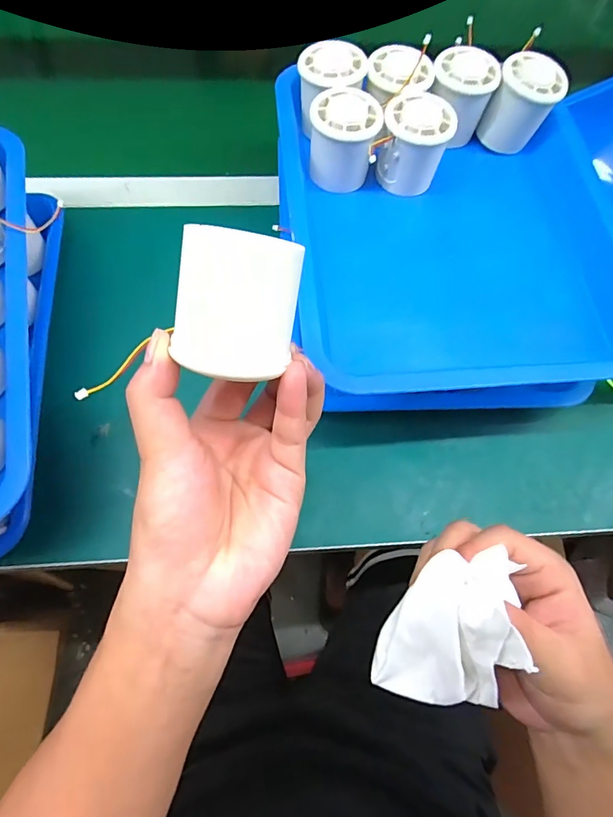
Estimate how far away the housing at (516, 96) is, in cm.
38.7
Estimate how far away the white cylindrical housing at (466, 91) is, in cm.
38.9
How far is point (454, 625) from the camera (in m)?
0.174
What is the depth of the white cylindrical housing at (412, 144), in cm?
36.6
